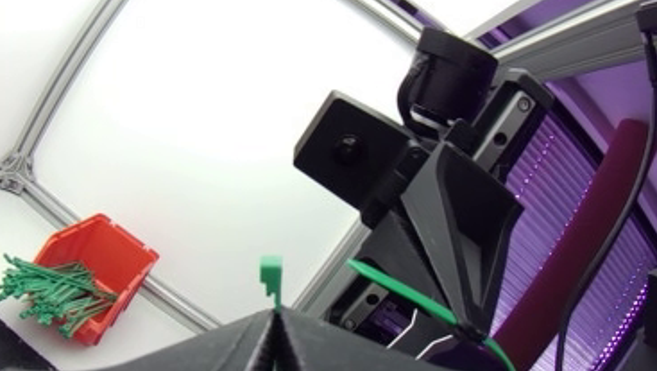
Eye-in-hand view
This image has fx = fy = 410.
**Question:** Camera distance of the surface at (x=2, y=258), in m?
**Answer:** Around 0.503 m.

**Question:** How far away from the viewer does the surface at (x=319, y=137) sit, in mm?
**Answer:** Depth: 199 mm.

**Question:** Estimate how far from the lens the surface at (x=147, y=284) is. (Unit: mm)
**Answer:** About 755 mm.

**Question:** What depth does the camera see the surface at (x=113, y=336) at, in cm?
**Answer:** About 56.9 cm.

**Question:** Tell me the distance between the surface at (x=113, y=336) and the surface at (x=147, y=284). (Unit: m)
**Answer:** Approximately 0.193 m.

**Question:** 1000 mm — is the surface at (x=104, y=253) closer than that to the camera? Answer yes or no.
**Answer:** yes

